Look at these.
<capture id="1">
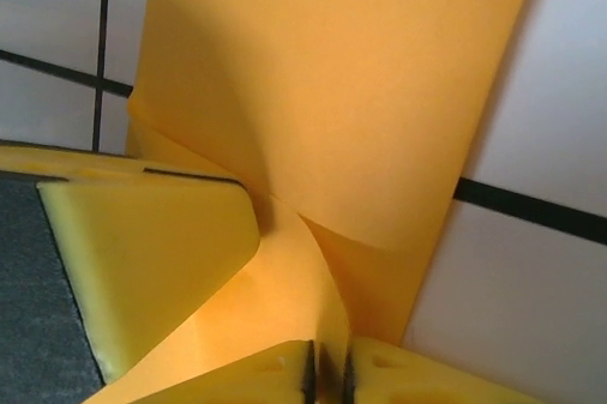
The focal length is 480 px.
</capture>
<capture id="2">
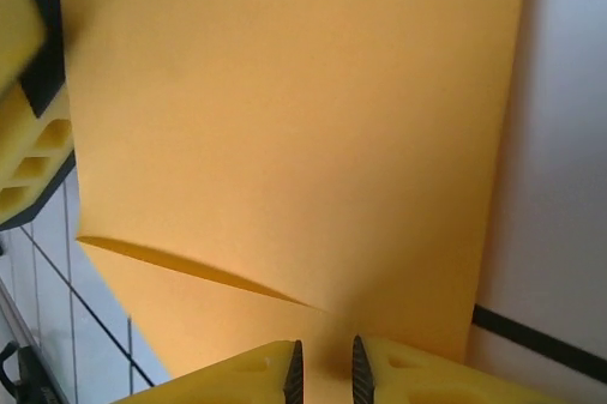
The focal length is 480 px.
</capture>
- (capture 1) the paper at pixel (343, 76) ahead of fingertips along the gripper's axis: 2 centimetres.
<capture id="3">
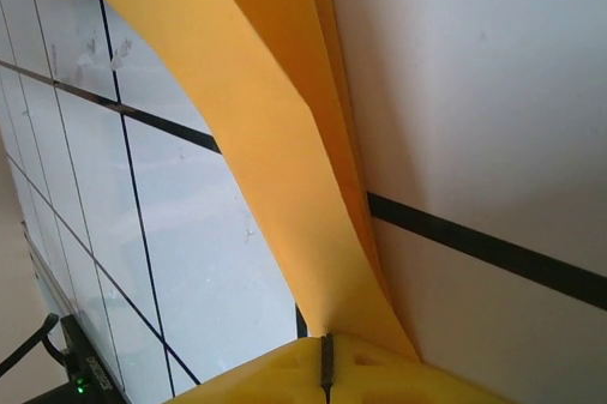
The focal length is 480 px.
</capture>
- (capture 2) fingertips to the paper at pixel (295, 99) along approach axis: 3 centimetres.
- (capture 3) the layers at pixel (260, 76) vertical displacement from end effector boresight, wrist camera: Up: 5 centimetres.
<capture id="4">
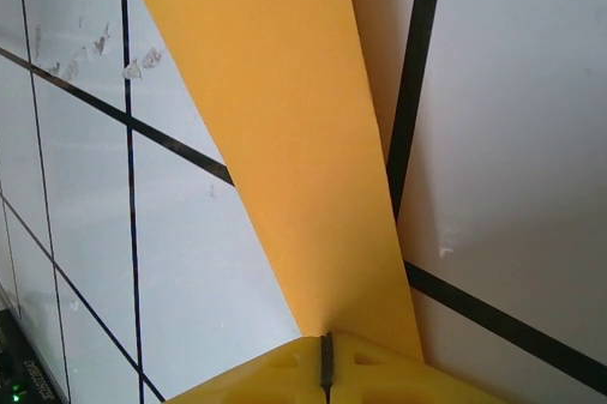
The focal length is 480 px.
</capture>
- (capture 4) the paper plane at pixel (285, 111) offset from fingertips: Left: 1 centimetre, up: 5 centimetres, forward: 1 centimetre.
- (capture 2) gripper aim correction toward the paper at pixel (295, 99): Left: 1 centimetre, up: 4 centimetres.
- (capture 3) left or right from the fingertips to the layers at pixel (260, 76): Left.
